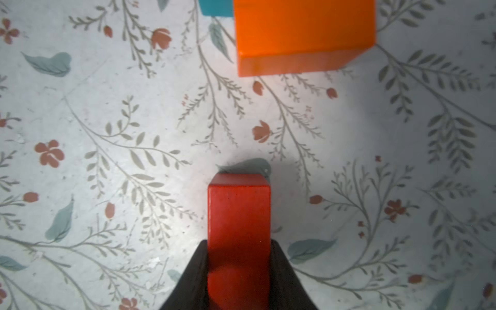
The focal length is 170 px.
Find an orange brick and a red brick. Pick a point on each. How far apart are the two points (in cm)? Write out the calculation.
Orange brick: pixel (303, 35), depth ≈ 7.5 cm
Red brick: pixel (239, 204), depth ≈ 7.8 cm
Offset across the image ≈ 7.4 cm
Depth offset = 7.8 - 7.5 = 0.3 cm
Straight-line distance = sqrt(offset across the image^2 + depth offset^2) = sqrt(7.4^2 + 0.3^2) = 7.4 cm
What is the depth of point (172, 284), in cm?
11.3
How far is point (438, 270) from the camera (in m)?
0.11
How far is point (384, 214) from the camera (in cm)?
11.1
